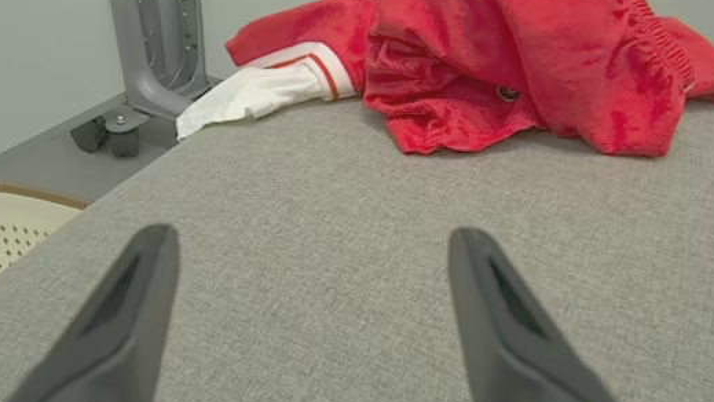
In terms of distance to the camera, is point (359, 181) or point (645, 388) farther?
point (359, 181)

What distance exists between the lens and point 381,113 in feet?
1.32

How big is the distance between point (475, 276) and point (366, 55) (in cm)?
30.3

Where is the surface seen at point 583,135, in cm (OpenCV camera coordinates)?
(11.5, -3.4, 35.7)

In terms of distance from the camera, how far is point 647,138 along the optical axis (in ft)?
1.16

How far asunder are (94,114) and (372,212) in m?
0.74

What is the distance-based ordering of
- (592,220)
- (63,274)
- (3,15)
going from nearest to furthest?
1. (63,274)
2. (592,220)
3. (3,15)

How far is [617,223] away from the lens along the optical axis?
0.31 metres

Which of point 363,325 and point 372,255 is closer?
point 363,325

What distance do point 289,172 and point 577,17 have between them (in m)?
0.16

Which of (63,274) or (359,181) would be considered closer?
(63,274)

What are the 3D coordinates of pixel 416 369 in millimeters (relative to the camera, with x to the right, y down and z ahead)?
(21, 61, 244)

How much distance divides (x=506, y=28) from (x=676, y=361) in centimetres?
17.7

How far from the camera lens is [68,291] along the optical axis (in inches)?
10.85

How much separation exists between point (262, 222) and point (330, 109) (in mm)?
124

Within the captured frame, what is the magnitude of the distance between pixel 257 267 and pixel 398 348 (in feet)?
0.24

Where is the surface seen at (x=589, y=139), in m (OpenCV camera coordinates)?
(0.119, -0.032, 0.359)

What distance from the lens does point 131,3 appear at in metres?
0.91

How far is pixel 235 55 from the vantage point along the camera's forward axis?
0.50m

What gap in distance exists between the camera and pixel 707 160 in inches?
14.31

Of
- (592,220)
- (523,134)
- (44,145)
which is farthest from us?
(44,145)

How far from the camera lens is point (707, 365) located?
0.25 m

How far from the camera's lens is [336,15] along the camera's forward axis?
0.45 meters
